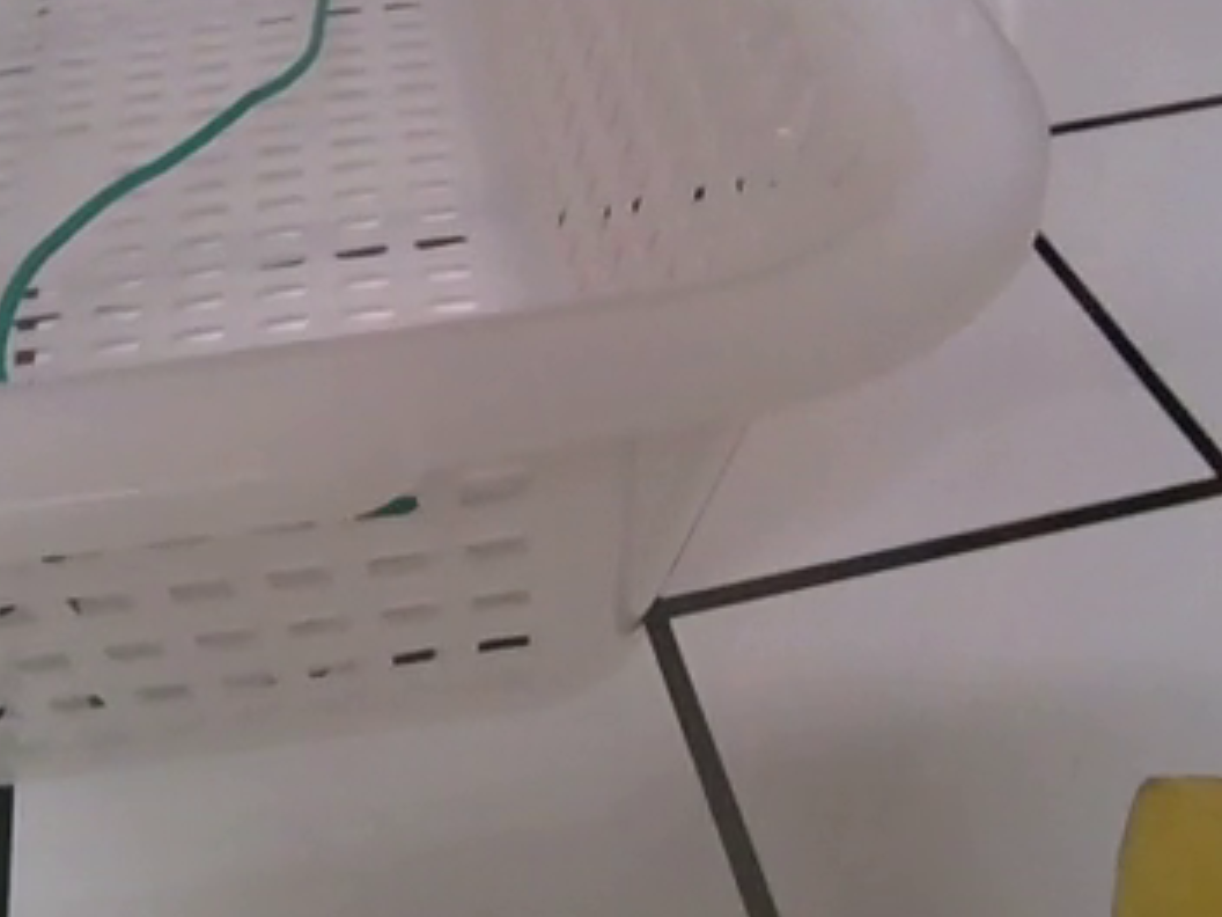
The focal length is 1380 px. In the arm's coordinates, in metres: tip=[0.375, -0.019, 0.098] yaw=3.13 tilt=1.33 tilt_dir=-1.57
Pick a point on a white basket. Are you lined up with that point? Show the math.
White basket: at (435, 380)
Where the gripper would land if lowered straight down: below the image
Offset right in the image ≈ -0.005 m
Offset up in the image ≈ 0.029 m
Image right, in the arm's axes = (cos(yaw), sin(yaw)) = (cos(3.13), sin(3.13)) = (-1.000, 0.012)
Image up, in the arm's axes = (-sin(yaw), cos(yaw)) = (-0.012, -1.000)
Move = offset right × image right + offset up × image up = -0.005 × (-1.000, 0.012) + 0.029 × (-0.012, -1.000) = (0.005, -0.029) m
Goal = tip + move = (0.375, -0.019) + (0.005, -0.029) = (0.380, -0.048) m
Length of the move = √(0.005² + (-0.029)²) = 0.029 m
Lined up (within 0.02 m)? 0.029 ≥ 0.02, so no
